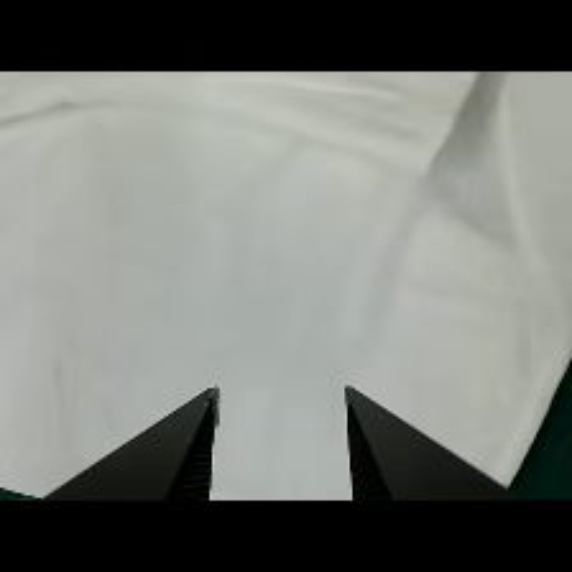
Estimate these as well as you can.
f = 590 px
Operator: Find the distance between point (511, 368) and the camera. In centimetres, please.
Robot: 27.8 centimetres
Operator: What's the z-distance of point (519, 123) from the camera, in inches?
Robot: 10.2 inches
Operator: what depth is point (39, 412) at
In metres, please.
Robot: 0.378 metres
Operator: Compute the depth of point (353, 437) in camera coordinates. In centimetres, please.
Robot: 15.1 centimetres
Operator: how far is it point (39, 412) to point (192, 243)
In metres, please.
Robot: 0.153 metres
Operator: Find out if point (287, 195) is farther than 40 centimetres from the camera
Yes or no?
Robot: no
